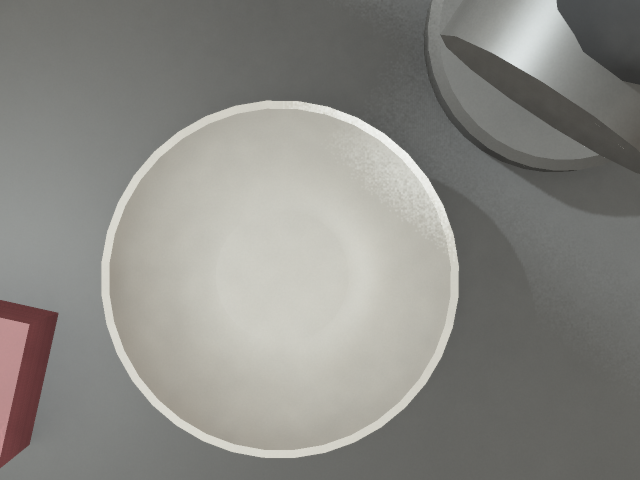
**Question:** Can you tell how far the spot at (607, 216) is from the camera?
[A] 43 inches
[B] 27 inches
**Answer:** B

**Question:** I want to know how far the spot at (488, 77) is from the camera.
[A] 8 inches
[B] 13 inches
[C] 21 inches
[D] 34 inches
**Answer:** C

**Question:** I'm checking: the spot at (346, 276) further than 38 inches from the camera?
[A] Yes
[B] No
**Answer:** B

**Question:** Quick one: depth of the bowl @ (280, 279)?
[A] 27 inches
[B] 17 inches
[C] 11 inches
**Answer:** A

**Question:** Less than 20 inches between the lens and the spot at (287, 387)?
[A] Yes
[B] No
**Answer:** B

